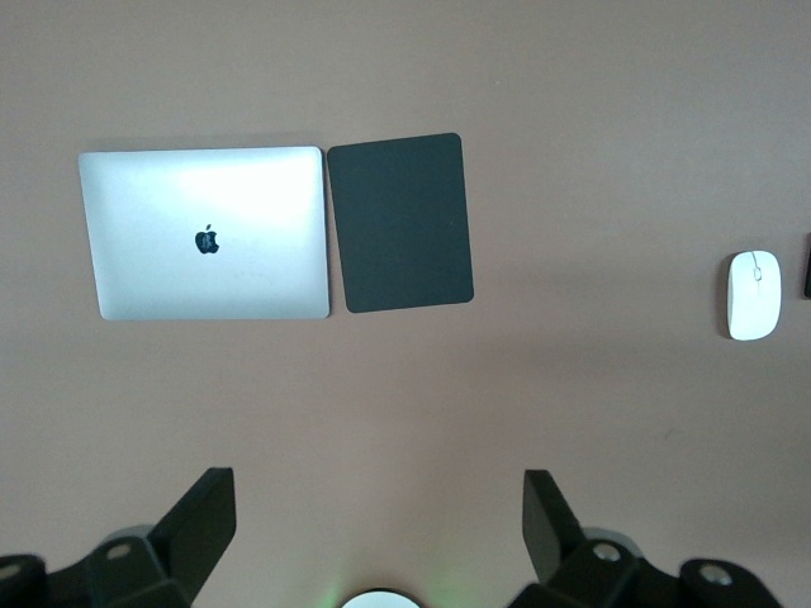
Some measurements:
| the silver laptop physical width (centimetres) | 21 |
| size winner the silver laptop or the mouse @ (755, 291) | silver laptop |
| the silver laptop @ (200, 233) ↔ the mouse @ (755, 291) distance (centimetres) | 69 |
